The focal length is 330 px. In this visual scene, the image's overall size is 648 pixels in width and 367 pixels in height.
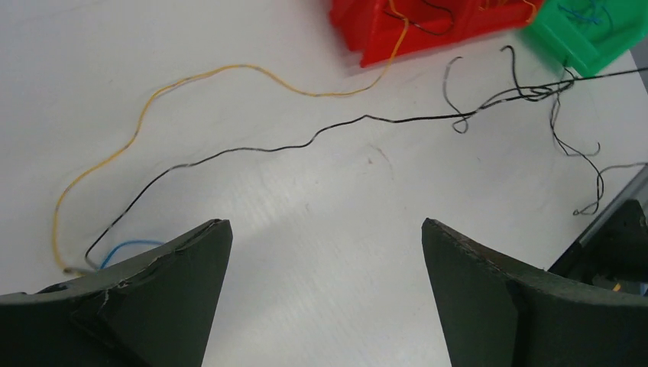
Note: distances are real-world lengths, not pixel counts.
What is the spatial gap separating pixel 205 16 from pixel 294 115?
11.1cm

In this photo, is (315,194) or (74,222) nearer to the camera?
(74,222)

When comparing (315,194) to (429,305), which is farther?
(429,305)

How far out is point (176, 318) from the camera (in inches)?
3.83

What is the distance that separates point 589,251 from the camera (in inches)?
16.99

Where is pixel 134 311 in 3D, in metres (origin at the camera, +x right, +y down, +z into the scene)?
(-0.044, 0.029, 0.077)

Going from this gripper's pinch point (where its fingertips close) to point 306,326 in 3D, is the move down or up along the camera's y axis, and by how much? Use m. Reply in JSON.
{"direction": "down", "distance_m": 0.103}

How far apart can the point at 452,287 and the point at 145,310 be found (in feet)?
0.306

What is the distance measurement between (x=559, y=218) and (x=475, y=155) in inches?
6.26

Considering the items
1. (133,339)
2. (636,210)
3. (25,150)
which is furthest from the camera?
(636,210)

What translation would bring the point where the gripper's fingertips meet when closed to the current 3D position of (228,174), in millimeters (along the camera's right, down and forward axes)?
(-78, -30, 125)

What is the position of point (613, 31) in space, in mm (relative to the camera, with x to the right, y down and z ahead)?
(381, -205, 420)

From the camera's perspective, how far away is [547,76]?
0.433 m

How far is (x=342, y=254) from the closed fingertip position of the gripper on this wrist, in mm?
164

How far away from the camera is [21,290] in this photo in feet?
0.724

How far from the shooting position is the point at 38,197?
0.228 metres

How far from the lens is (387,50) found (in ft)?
0.963

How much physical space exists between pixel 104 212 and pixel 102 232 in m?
0.014

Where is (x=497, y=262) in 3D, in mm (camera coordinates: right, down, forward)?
(49, 21, 92)

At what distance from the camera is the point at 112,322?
69mm

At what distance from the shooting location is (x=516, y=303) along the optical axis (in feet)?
0.240

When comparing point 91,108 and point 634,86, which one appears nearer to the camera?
point 91,108

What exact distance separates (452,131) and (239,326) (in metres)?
0.293

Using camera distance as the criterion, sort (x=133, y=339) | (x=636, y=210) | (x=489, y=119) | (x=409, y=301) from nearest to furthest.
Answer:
(x=133, y=339), (x=409, y=301), (x=489, y=119), (x=636, y=210)

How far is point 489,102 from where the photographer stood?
1.278ft

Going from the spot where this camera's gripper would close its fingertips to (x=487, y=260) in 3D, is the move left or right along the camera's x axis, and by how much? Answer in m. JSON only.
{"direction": "right", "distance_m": 0.048}

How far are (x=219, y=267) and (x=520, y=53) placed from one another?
45.8 cm
